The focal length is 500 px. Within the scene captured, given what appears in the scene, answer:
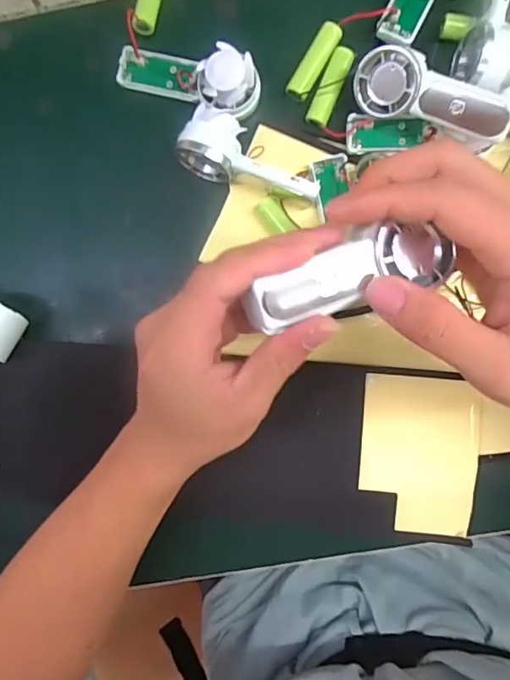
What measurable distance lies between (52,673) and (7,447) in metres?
0.139

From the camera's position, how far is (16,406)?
0.345 metres

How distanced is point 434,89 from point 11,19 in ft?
0.950

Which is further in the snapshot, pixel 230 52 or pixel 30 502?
pixel 30 502

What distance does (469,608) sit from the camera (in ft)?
1.281

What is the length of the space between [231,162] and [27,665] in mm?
309

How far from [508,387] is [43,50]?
13.89 inches

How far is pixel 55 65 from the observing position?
33.2cm

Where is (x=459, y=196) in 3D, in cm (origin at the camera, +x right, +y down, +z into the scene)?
(8.0, -5.7, 19.6)

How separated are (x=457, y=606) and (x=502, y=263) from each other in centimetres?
31.4

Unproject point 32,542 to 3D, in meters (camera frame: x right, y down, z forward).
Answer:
(-0.135, 0.122, 0.307)

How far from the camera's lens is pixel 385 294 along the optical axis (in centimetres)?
21.4

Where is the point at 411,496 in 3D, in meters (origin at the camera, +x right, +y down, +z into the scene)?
(0.102, 0.101, 0.334)

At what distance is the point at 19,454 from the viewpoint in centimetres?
34.6

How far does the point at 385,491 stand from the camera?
1.094 feet

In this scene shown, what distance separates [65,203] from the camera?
0.341 m

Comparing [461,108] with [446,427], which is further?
[446,427]

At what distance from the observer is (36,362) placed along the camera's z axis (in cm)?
34.8

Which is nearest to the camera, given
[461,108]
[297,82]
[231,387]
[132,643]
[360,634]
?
[231,387]

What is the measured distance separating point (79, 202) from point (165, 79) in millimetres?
101

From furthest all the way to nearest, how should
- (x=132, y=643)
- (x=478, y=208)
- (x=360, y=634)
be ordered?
1. (x=132, y=643)
2. (x=360, y=634)
3. (x=478, y=208)

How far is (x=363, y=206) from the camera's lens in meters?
0.207

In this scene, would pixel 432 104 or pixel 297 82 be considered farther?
pixel 297 82
